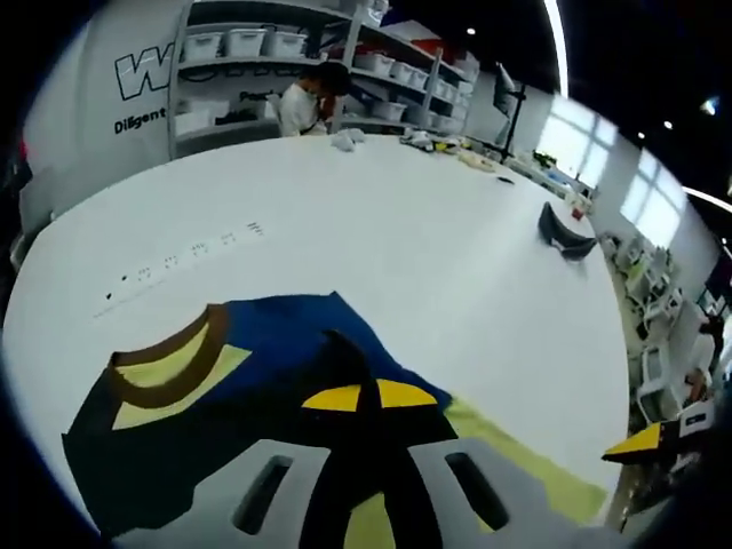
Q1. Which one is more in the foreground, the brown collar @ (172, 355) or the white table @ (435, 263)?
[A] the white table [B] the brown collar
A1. [B]

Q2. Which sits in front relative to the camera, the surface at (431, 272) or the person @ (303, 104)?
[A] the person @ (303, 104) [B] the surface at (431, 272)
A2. [B]

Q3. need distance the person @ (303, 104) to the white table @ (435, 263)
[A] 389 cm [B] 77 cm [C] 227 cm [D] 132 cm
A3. [D]

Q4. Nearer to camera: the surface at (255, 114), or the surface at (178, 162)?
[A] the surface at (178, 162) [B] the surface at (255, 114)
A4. [A]

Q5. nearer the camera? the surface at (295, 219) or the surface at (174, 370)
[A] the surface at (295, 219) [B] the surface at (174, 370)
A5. [B]

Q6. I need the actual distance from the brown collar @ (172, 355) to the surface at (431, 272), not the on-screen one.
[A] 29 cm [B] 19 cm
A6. [A]

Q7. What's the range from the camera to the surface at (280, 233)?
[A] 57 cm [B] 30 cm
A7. [B]

